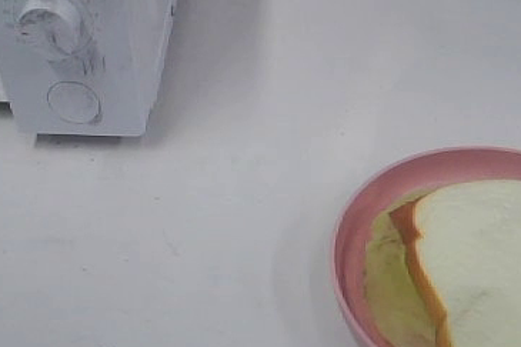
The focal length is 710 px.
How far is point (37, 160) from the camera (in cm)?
52.6
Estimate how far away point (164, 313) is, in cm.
43.6
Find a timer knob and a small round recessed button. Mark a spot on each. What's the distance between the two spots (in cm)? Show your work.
Timer knob: pixel (49, 22), depth ≈ 43.1 cm
Small round recessed button: pixel (74, 103), depth ≈ 49.7 cm
Gap in the image plane ≈ 3.3 cm
Depth gap = 49.7 - 43.1 = 6.6 cm
Total distance = √(gap in the image plane² + depth gap²) = √(3.3² + 6.6²) = 7.4 cm
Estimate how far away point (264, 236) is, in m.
0.477
